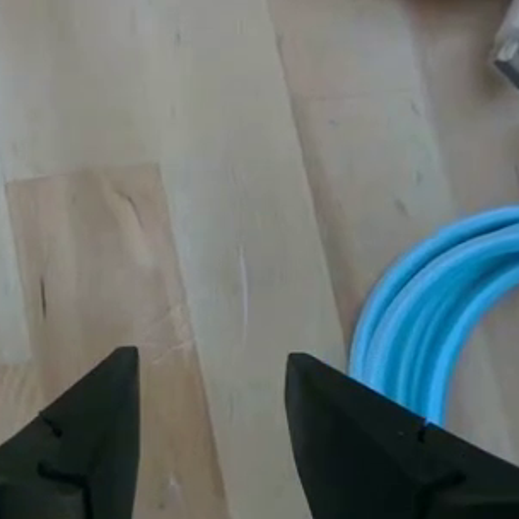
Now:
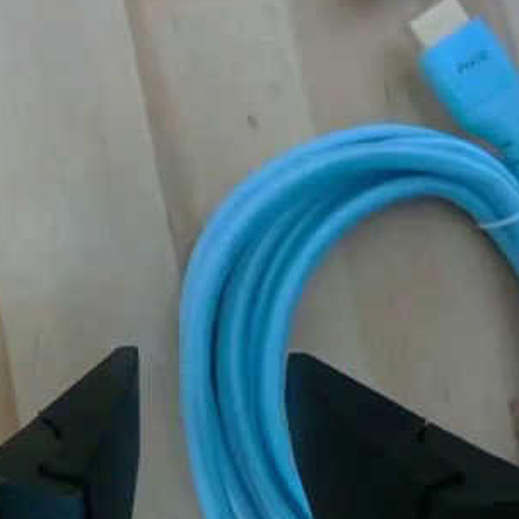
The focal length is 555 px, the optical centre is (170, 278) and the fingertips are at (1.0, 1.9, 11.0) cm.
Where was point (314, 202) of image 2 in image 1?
[465, 276]
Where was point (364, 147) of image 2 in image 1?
[504, 227]
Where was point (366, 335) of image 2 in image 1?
[509, 396]
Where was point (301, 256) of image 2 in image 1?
[455, 328]
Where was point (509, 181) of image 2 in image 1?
out of view
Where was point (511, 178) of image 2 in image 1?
out of view
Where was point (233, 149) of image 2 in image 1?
[386, 233]
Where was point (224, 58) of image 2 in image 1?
[375, 153]
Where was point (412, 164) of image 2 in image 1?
out of view
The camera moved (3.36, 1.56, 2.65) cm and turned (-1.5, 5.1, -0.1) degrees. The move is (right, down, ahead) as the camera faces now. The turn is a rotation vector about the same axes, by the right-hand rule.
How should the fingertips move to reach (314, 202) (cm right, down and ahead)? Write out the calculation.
In image 1: (465, 276)
Lens distortion: small
Without the rotation = (465, 276) rotated by (1.5, -5.1, 0.1) degrees = (404, 262)
Parallax in x = 404 - 314 = 90 px
Pixels from centre = 404 - 170 = 234 px
Depth = (focal length * move right - pixels from centre * move ahead) / parallax = (555 * 3.36 - 234 * 2.65) / 90 = (1864.8 - 620.1) / 90 = 1244.7 / 90 = 13.8 cm
Right of the camera = (x - centre x) * depth / focal length = (314 - 170) * 13.8 / 555 = 3.6 cm
Down from the camera = (y - centre y) * depth / focal length = (202 - 278) * 13.8 / 555 = -1.9 cm
From the fingertips = (right, down, depth) - fingertips = (3.6, -1.9, 13.8) - (1.0, 1.9, 11.0) = (2.6, -3.8, 2.8) cm
Between the fingers? no
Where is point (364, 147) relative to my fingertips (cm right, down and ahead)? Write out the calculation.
In image 1: (504, 227)
Lens distortion: small
Without the rotation = (504, 227) rotated by (1.5, -5.1, 0.1) degrees = (441, 216)
Parallax in x = 441 - 364 = 77 px
Pixels from centre = 441 - 170 = 271 px
Depth = (focal length * move right - pixels from centre * move ahead) / parallax = (555 * 3.36 - 271 * 2.65) / 77 = (1864.8 - 718.15) / 77 = 1146.65 / 77 = 14.9 cm
Right of the camera = (x - centre x) * depth / focal length = (364 - 170) * 14.9 / 555 = 5.2 cm
Down from the camera = (y - centre y) * depth / focal length = (147 - 278) * 14.9 / 555 = -3.5 cm
From the fingertips = (right, down, depth) - fingertips = (5.2, -3.5, 14.9) - (1.0, 1.9, 11.0) = (4.2, -5.4, 3.9) cm
Between the fingers? no
